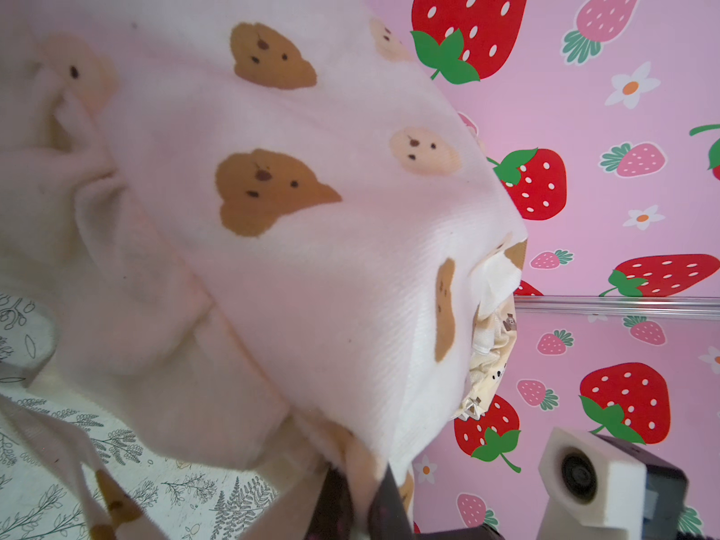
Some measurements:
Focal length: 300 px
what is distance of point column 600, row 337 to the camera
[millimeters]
767 millimeters

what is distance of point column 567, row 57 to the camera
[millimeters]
464 millimeters

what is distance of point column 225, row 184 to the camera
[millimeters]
108 millimeters

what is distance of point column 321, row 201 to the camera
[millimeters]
114 millimeters

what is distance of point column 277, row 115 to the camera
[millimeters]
134 millimeters

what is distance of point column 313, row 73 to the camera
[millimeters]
170 millimeters

